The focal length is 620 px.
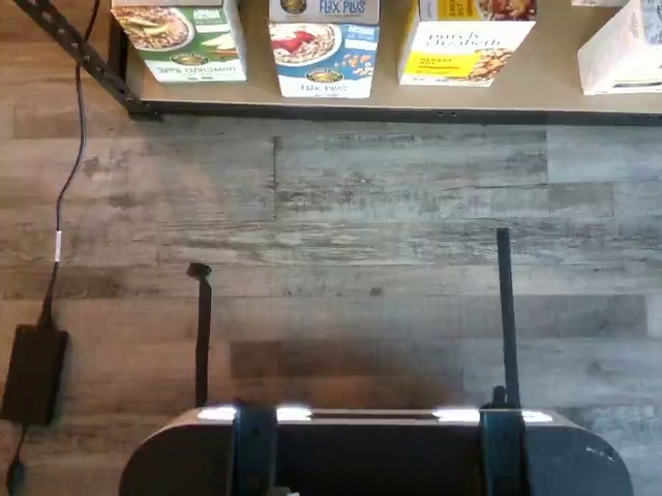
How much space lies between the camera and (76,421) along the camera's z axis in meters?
0.935

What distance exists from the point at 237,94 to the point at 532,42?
1.412 feet

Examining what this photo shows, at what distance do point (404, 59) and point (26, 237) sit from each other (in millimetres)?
621

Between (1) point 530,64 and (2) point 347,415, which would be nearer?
(2) point 347,415

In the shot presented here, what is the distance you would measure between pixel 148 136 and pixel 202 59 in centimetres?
20.9

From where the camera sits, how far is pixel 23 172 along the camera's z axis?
0.962 m

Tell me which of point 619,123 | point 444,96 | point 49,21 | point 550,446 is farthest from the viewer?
point 619,123

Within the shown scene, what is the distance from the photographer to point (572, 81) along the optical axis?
904 mm

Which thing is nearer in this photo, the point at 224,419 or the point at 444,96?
the point at 224,419

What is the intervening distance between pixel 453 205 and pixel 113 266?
0.528 meters

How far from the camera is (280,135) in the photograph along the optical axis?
96.4 cm

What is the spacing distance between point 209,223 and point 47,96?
0.321 metres

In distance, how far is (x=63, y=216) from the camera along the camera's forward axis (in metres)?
0.957

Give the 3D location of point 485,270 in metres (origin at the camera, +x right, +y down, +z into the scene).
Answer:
(0.222, 0.017, 0.951)

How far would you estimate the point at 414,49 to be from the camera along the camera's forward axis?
76.8 centimetres

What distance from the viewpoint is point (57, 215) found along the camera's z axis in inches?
37.66

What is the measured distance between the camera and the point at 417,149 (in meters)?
0.965

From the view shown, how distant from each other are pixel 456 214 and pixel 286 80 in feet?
1.082

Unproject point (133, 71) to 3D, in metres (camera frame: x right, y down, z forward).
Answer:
(-0.291, -0.265, 0.888)

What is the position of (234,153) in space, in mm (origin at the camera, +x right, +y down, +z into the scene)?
(-163, -163, 962)

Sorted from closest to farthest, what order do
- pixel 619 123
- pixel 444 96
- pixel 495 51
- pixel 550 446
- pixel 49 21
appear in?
pixel 550 446, pixel 49 21, pixel 495 51, pixel 444 96, pixel 619 123

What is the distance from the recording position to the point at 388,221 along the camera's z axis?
0.955 m

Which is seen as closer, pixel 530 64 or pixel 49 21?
pixel 49 21
